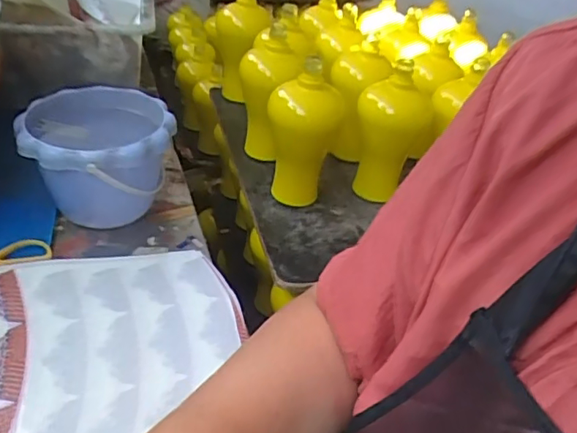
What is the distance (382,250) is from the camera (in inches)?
12.50

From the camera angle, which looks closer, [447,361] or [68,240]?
[447,361]

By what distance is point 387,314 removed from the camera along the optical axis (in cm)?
31.3

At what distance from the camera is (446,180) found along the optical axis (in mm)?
264

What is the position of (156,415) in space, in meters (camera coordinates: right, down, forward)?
(-0.104, 0.157, 0.431)

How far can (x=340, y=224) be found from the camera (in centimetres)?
77.5

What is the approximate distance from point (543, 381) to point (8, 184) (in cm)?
64.3

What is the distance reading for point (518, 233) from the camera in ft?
0.772

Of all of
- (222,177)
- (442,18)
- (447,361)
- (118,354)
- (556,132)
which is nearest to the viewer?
(556,132)

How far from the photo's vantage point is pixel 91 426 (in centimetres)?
41.6

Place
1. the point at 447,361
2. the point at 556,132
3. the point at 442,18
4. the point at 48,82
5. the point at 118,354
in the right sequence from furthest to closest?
the point at 442,18 > the point at 48,82 > the point at 118,354 > the point at 447,361 > the point at 556,132

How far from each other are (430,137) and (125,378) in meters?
0.561

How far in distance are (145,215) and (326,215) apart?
275mm

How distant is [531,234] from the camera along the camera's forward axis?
0.231m

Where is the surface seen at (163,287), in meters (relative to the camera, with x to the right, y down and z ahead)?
(-0.124, 0.071, 0.541)

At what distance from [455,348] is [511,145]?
3.72 inches

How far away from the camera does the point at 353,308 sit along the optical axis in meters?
0.335

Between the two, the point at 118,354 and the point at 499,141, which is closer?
the point at 499,141

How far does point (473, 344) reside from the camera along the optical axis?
0.242 metres

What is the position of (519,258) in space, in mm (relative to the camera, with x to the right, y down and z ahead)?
(99, 18, 234)

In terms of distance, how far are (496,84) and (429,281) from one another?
9.9 cm

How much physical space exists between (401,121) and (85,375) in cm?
53.2

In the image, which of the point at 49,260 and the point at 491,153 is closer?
the point at 491,153
